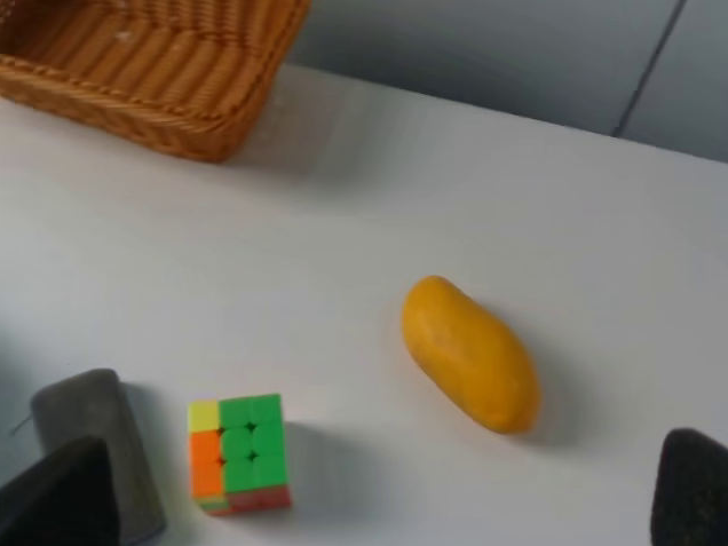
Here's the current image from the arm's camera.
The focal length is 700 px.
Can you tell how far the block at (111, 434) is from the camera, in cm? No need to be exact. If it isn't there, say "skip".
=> 43 cm.
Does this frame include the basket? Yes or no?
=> Yes.
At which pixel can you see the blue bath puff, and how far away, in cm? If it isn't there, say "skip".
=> skip
